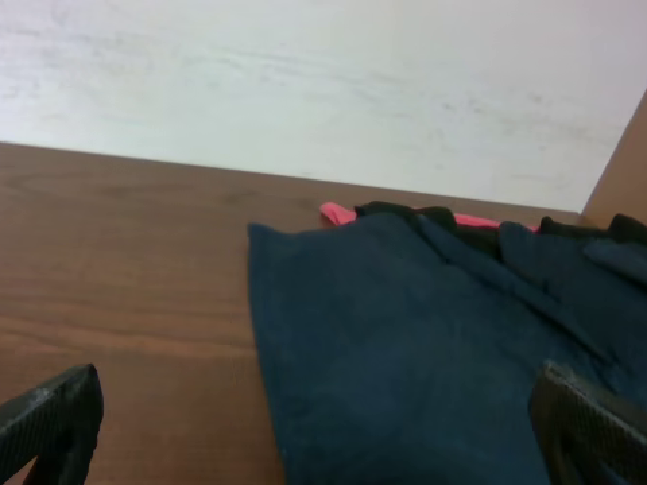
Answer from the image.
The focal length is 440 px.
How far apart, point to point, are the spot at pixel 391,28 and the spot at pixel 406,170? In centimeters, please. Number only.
19.1
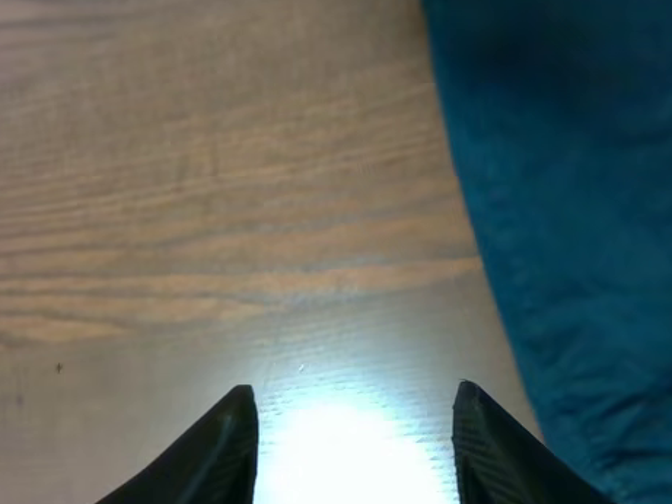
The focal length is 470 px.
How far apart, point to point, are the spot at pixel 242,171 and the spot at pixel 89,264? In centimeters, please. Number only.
12.0
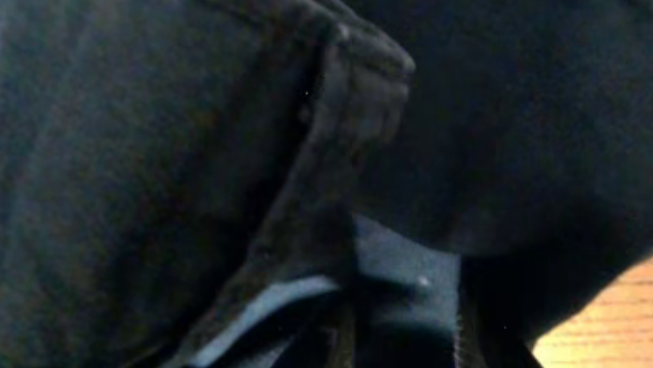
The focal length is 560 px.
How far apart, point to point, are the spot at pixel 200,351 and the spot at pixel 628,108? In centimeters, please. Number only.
9.3
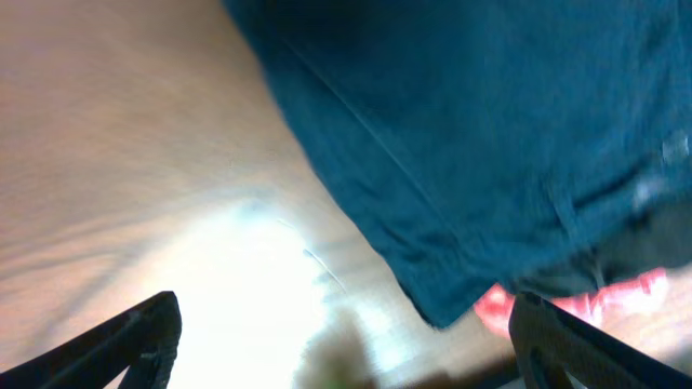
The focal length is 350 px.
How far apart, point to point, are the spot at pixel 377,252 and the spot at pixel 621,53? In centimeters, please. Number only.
20.5
